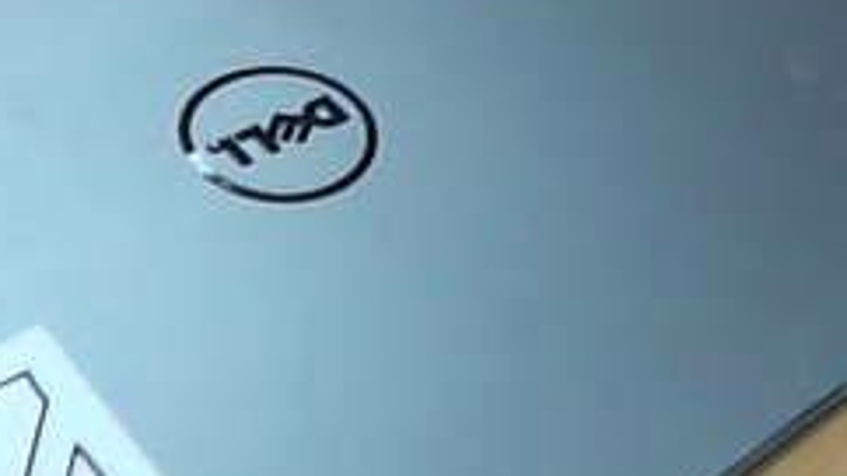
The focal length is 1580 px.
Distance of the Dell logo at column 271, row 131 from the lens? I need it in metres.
The camera is 0.326 m from the Dell logo at column 271, row 131.
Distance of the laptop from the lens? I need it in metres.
The camera is 0.315 m from the laptop.
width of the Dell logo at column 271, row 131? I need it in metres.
My estimate is 0.039 m.
